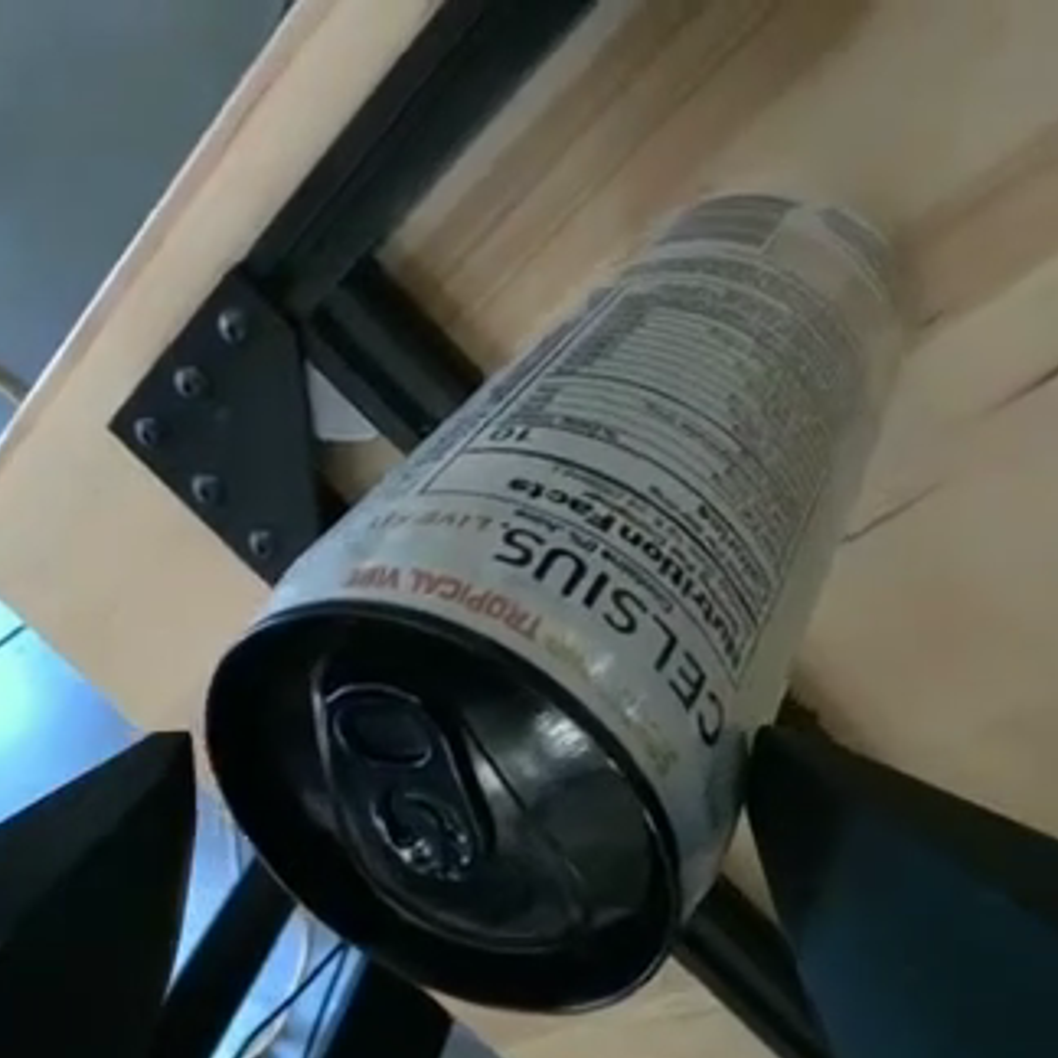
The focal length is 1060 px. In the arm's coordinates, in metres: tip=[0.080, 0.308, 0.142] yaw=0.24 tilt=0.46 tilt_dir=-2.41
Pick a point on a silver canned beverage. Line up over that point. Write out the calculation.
Silver canned beverage: pixel (497, 684)
Where the gripper would land: (484, 782)
Gap right in the image ~ 0.002 m
Gap up in the image ~ 0.018 m
Image right, in the arm's axes = (cos(yaw), sin(yaw)) = (cos(0.24), sin(0.24)) = (0.971, 0.238)
Image up, in the arm's axes = (-sin(yaw), cos(yaw)) = (-0.238, 0.971)
Move = gap right * image right + gap up * image up = 0.002 * (0.971, 0.238) + 0.018 * (-0.238, 0.971) = (-0.002, 0.018) m
Goal = tip + move = (0.080, 0.308) + (-0.002, 0.018) = (0.078, 0.326) m
Distance to move = sqrt((-0.002)**2 + 0.018**2) = 0.018 m
Lined up before moving (within 0.02 m)? 0.018 < 0.02, so yes
